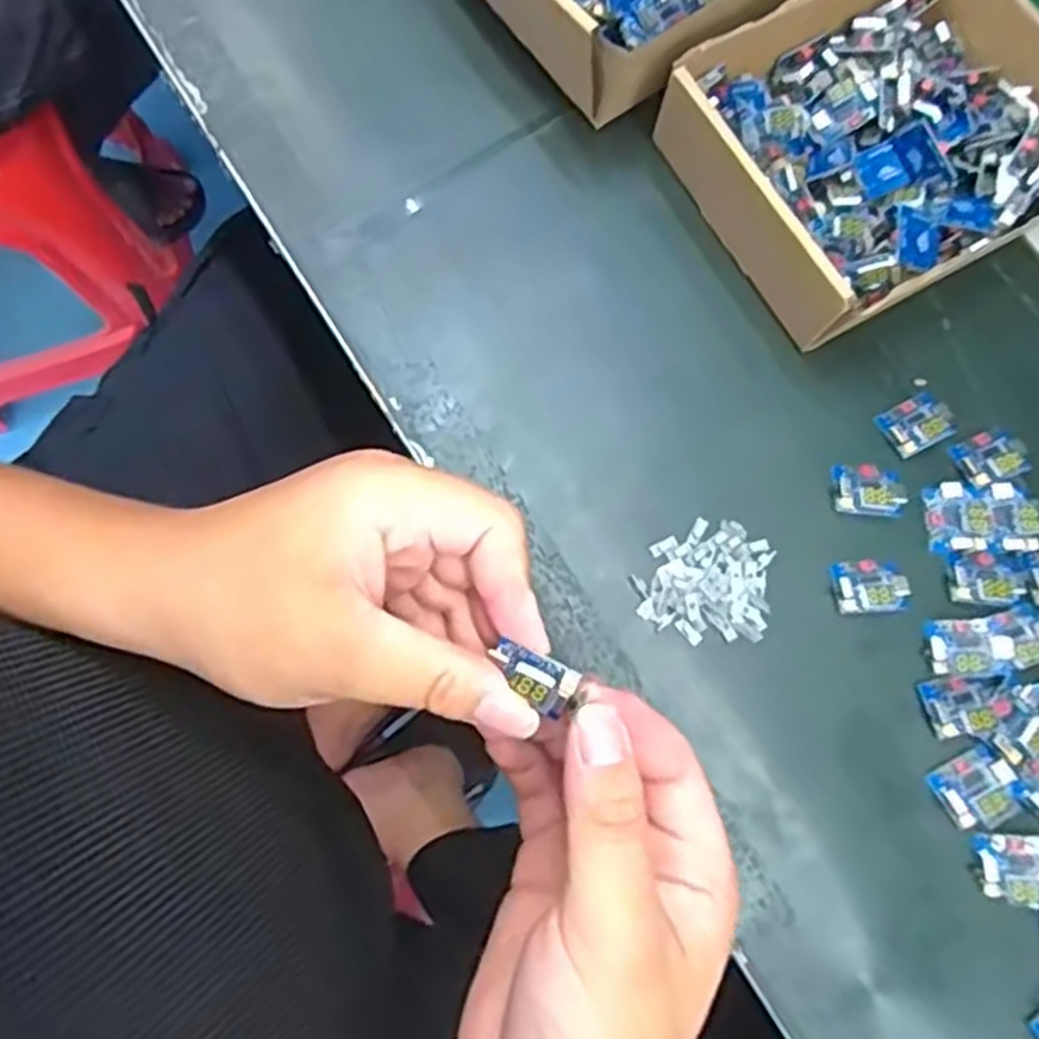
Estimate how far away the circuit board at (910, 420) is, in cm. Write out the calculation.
Edge pixels: (887, 442), (947, 406)
True size ~ 3.1 cm
Size in the image = sqrt((947 - 887)**2 + (442 - 406)**2) = 70 px
Focal length ~ 860 px
Distance = focal length * true size / size in the image = 860 * 3.1 / 70 = 38.1 cm
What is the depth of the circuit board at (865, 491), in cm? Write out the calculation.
Edge pixels: (830, 492), (906, 492)
True size ~ 3.3 cm
Size in the image = 906 - 830 = 76 px
Distance = focal length * true size / size in the image = 860 * 3.3 / 76 = 37.3 cm
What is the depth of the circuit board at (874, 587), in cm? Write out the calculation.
Edge pixels: (830, 587), (910, 587)
True size ~ 3.3 cm
Size in the image = 910 - 830 = 80 px
Distance = focal length * true size / size in the image = 860 * 3.3 / 80 = 35.5 cm
